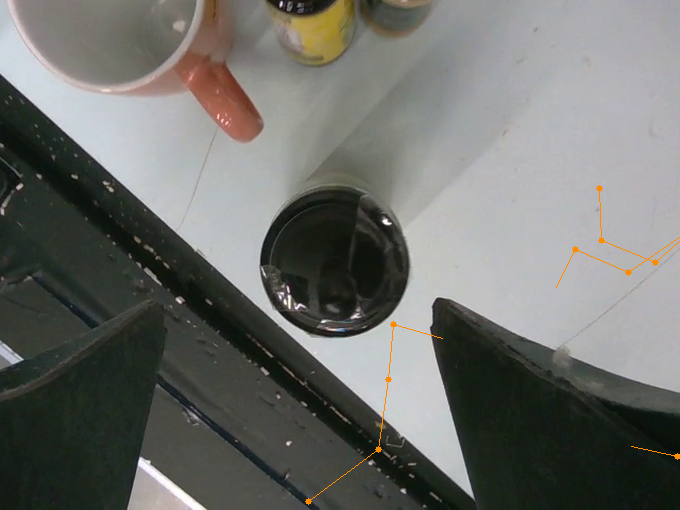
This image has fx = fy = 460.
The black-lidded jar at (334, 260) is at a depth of 18 centimeters.
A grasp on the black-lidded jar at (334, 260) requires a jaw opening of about 6 centimeters.
